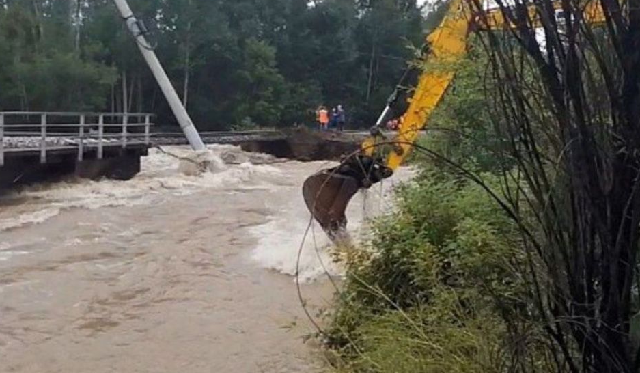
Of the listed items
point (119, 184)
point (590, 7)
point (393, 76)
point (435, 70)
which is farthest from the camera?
point (393, 76)

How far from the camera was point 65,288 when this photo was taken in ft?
30.7

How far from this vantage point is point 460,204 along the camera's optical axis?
17.1ft

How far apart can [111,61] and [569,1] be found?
42144mm

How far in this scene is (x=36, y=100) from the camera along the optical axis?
120 feet

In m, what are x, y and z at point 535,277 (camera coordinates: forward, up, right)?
(2.39, -0.25, 0.60)

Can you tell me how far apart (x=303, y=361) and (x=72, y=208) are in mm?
11452

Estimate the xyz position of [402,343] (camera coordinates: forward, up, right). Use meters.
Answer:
(3.75, -0.69, 0.36)

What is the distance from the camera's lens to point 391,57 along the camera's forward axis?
33.2 metres

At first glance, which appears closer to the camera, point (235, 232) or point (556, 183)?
point (556, 183)

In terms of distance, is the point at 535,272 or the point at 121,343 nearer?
the point at 535,272

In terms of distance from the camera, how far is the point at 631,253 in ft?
7.10

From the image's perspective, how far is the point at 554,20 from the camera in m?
2.17

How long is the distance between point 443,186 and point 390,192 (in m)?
1.84

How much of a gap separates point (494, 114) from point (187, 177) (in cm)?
2155

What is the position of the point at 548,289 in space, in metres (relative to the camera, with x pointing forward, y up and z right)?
(2.38, -0.29, 0.63)

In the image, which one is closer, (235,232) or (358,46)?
(235,232)

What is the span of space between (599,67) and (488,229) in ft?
7.16

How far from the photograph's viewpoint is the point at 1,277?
10.0m

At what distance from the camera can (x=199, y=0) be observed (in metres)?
45.1

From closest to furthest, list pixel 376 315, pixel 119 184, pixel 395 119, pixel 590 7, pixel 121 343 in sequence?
pixel 590 7
pixel 376 315
pixel 121 343
pixel 395 119
pixel 119 184

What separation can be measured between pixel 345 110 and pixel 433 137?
1574 inches

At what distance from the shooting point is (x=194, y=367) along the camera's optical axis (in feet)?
21.0
